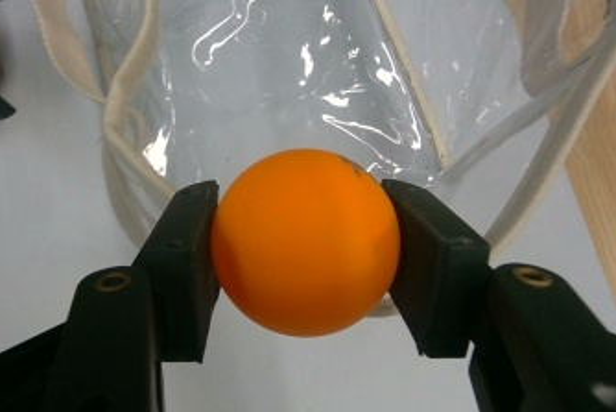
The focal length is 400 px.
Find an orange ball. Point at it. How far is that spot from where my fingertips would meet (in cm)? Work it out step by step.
Where the fingertips would meet: at (302, 244), depth: about 11.2 cm
Orange ball: at (307, 235), depth: about 8.4 cm
Forward = object depth - fingertip depth = 8.4 - 11.2 = -2.8 cm
Right of the fingertips: about -0.1 cm
Down from the fingertips: about -0.4 cm
Distance = sqrt(forward^2 + right^2 + down^2) = sqrt((-2.8)^2 + (-0.1)^2 + (-0.4)^2) = 2.8 cm
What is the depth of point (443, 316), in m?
0.080
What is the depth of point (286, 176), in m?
0.091
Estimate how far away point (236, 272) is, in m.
0.088
